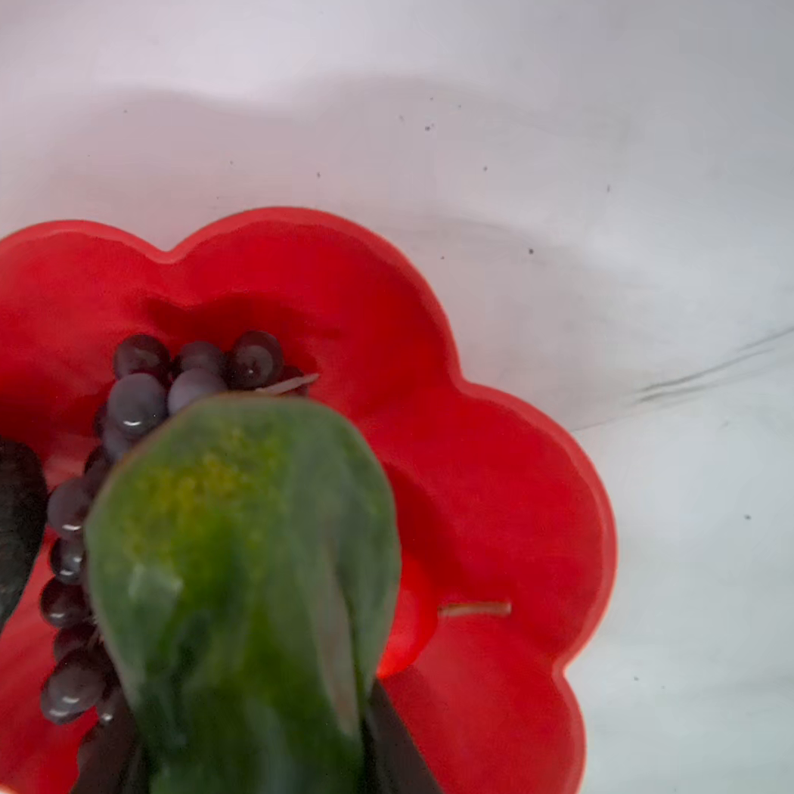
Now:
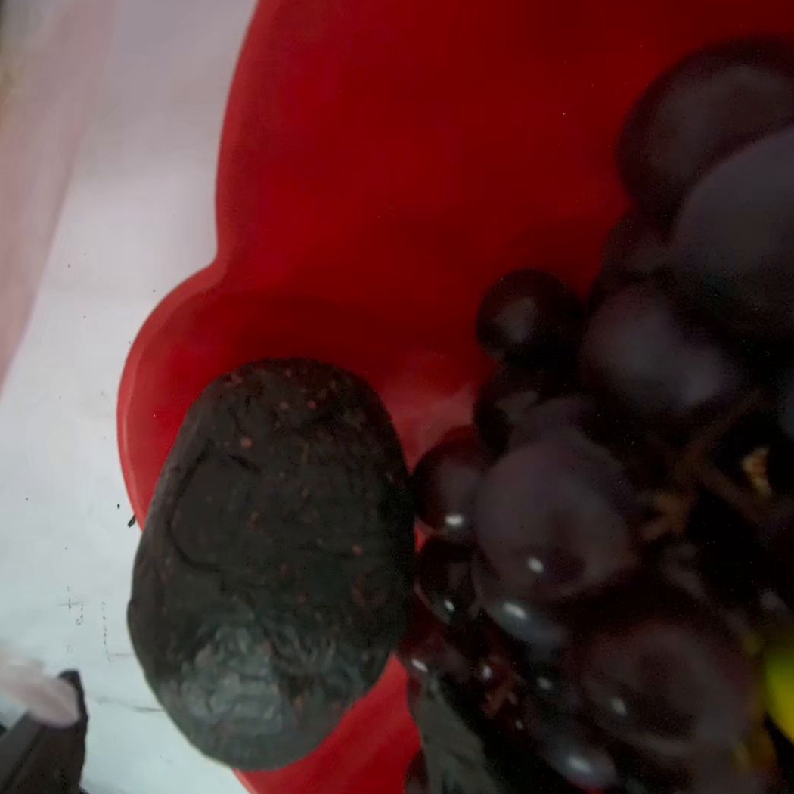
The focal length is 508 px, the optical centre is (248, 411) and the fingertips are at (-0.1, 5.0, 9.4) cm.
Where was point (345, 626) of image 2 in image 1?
out of view
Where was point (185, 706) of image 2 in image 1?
out of view
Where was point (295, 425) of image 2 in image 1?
out of view
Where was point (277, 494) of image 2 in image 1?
out of view
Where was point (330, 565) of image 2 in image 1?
out of view
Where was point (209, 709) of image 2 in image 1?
out of view
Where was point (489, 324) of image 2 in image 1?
[97, 423]
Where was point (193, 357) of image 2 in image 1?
out of view
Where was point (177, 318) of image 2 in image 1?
out of view
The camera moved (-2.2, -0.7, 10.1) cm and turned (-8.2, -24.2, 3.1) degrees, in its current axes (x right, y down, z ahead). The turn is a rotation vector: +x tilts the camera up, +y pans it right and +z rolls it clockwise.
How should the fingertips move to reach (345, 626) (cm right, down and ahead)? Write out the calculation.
In image 1: out of view, so can't triangulate
Depth by eye ≈ 7.8 cm
Right of the camera ≈ 1.5 cm
Down from the camera ≈ 3.1 cm
Offset = (right, down, depth) - fingertips = (1.5, 3.1, 7.8) - (-0.1, 5.0, 9.4) = (1.6, -1.9, -1.6) cm
Between the fingers? no
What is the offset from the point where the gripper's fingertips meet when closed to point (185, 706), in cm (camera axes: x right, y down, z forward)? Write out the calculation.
In image 1: out of view, so can't triangulate
Depth by eye ≈ 8.4 cm
Right of the camera ≈ -1.0 cm
Down from the camera ≈ 4.6 cm
Offset = (right, down, depth) - fingertips = (-1.0, 4.6, 8.4) - (-0.1, 5.0, 9.4) = (-0.9, -0.4, -1.0) cm
Between the fingers? yes
